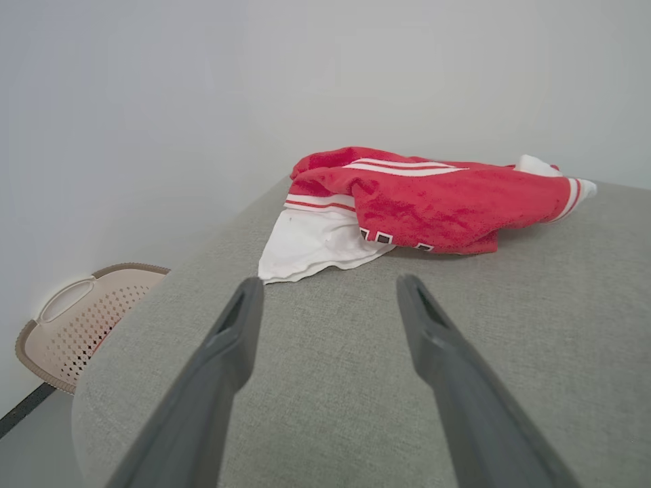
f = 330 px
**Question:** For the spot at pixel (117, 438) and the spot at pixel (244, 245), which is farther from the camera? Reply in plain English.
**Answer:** The spot at pixel (244, 245) sits farther back.

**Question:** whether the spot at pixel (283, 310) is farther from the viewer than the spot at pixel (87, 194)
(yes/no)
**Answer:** no

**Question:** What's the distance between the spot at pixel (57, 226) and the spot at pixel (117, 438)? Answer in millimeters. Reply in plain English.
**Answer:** The distance is about 608 millimetres.

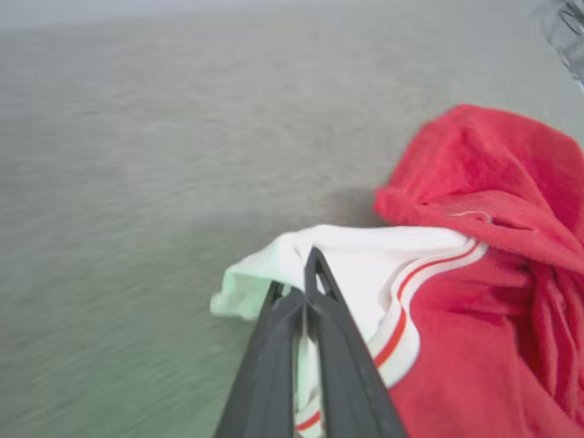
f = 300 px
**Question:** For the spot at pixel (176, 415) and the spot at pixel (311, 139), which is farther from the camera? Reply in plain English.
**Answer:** The spot at pixel (311, 139) sits farther back.

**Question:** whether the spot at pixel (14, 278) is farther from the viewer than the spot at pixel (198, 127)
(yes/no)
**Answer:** no

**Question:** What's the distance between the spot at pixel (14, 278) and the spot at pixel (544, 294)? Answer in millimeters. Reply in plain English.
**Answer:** The distance is about 281 millimetres.

